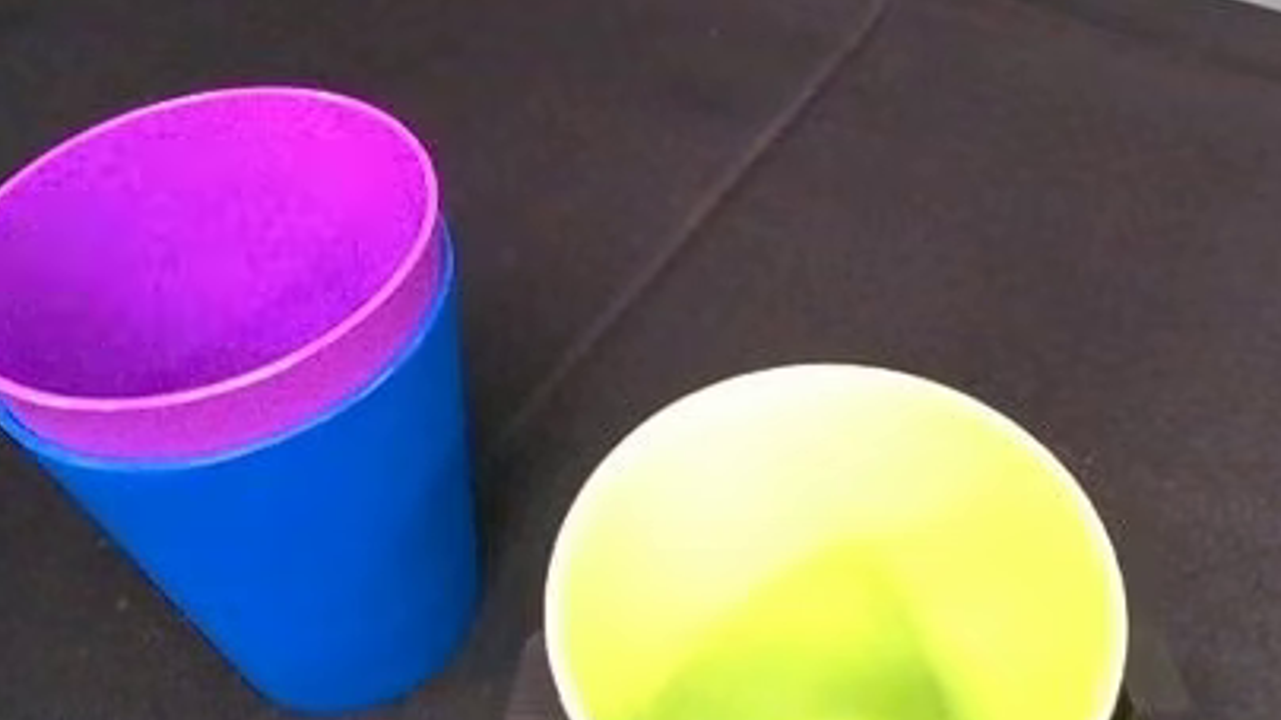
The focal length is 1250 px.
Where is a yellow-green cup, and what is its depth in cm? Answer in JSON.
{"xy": [835, 620], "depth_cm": 18.8}
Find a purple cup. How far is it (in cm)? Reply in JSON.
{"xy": [201, 271], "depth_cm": 19.8}
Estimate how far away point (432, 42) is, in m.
0.366
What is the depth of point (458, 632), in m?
0.221
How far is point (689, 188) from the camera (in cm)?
31.6
